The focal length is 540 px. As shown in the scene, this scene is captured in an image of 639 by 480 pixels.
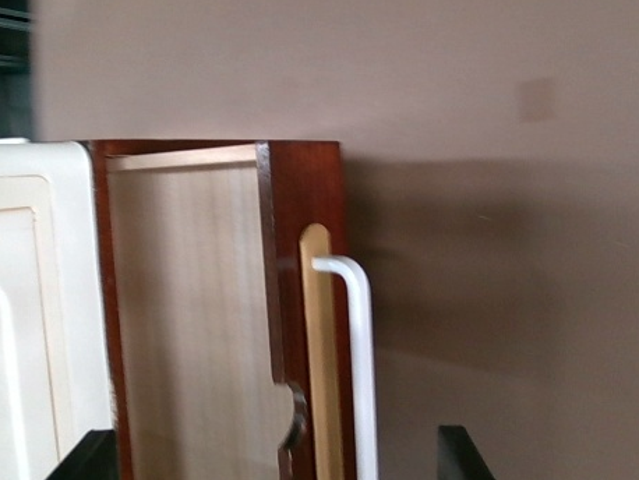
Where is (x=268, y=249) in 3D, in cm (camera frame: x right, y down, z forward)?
(-2.9, 0.5, 30.5)

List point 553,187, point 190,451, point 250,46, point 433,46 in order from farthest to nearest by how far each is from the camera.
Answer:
point 250,46, point 190,451, point 433,46, point 553,187

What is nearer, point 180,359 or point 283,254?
point 283,254

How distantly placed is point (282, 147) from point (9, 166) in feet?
0.536

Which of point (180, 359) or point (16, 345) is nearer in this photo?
point (16, 345)

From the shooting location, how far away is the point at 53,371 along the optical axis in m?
0.349

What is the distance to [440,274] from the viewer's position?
444 mm

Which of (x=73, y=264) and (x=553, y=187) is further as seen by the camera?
(x=553, y=187)

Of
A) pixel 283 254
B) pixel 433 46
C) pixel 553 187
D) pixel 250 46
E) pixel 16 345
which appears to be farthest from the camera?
pixel 250 46

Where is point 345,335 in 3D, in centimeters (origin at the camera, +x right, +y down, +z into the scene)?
(1.6, 6.1, 34.5)

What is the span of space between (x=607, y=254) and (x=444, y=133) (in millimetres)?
146

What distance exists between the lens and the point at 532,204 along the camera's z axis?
393mm

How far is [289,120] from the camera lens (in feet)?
1.662

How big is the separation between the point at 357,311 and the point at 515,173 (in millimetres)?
171

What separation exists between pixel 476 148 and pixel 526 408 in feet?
0.670

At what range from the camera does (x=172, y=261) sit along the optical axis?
423 millimetres

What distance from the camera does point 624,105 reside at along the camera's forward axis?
1.148ft

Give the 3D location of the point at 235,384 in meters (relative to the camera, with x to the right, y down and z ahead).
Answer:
(-0.067, 0.114, 0.426)

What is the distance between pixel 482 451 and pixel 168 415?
26.2 cm

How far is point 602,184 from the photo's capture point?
365 millimetres

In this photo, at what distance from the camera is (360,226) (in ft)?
1.577

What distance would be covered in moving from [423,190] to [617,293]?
0.520 feet

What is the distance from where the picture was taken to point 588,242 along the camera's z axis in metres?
0.376
